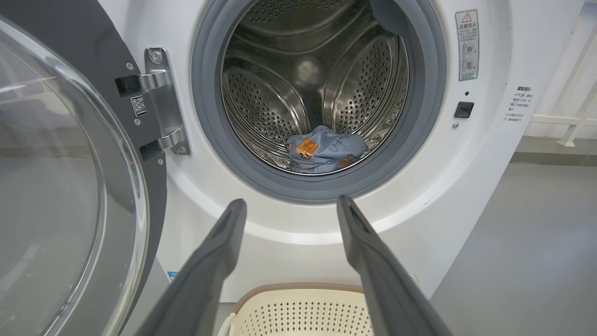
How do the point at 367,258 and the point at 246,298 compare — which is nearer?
the point at 367,258

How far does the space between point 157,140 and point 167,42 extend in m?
0.116

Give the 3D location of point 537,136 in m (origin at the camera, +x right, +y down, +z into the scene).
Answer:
(1.434, -0.155, 1.296)

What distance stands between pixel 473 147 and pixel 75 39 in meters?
0.462

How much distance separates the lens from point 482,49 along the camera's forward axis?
26.9cm

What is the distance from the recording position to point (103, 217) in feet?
0.674

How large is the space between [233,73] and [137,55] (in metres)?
0.366

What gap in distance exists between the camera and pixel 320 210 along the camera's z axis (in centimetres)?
39.5

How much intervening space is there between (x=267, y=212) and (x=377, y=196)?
186 mm

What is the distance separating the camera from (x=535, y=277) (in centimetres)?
58.2

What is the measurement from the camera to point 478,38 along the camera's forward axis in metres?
0.263

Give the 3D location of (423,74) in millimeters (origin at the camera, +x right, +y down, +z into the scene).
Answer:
(162, -113, 289)

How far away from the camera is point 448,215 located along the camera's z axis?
38.0 cm

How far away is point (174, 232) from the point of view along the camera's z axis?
38.6 cm

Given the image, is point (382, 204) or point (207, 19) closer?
point (207, 19)

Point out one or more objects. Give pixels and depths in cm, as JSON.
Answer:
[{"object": "cream basket", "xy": [302, 308], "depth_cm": 44.2}, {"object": "white washing machine", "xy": [485, 195], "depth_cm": 35.9}]

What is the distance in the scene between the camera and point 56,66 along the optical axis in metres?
0.116

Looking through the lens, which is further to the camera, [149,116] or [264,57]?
[264,57]
